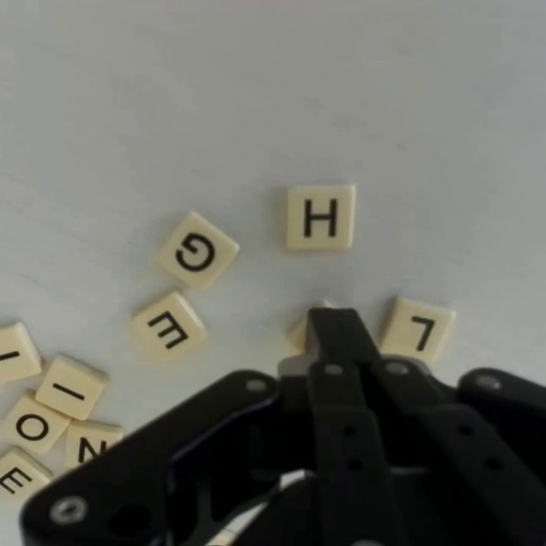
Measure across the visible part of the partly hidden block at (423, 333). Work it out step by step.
True span: about 2.0 cm
Opposite edges: (387, 324), (447, 339)
Span in pixels = sqrt((447 - 387)^2 + (339 - 324)^2) = 62 px
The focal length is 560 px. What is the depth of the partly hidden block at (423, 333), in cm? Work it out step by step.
Distance from the camera = focal length * true span / span in pixels = 560 * 2.0 / 62 = 18.1 cm
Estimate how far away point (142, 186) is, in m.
0.16
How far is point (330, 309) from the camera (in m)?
0.17
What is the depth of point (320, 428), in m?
0.10
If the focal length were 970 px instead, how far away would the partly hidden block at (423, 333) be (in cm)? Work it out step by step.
Distance from the camera = focal length * true span / span in pixels = 970 * 2.0 / 62 = 31.3 cm
